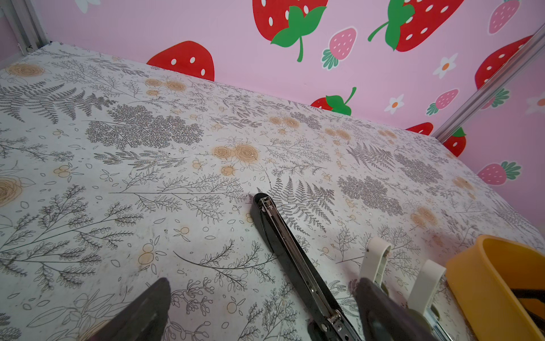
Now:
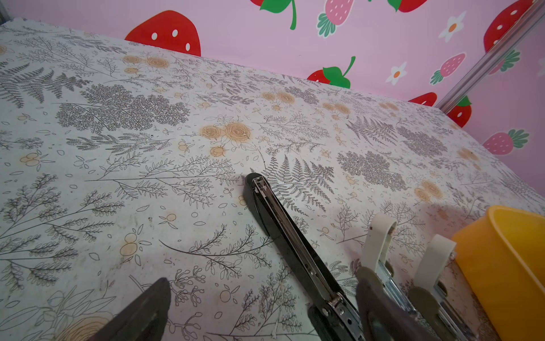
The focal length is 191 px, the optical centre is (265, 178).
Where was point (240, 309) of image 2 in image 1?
[245, 321]
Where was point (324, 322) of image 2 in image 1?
[323, 338]
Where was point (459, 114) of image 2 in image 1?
[454, 144]
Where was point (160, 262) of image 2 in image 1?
[173, 272]
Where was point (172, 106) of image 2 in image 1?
[188, 127]
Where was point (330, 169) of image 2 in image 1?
[331, 191]
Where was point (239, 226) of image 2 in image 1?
[246, 241]
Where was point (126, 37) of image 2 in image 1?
[148, 62]
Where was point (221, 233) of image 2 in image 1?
[229, 247]
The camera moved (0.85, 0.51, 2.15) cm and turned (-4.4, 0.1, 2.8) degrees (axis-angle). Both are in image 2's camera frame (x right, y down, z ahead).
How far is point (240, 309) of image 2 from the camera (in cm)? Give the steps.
In image 1: (245, 321)
Lens distortion: small, but non-square pixels can throw off triangulation
Estimated depth ≈ 16.5 cm
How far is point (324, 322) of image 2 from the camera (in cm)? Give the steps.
In image 1: (323, 338)
Lens distortion: small, but non-square pixels can throw off triangulation
Estimated depth ≈ 16.3 cm
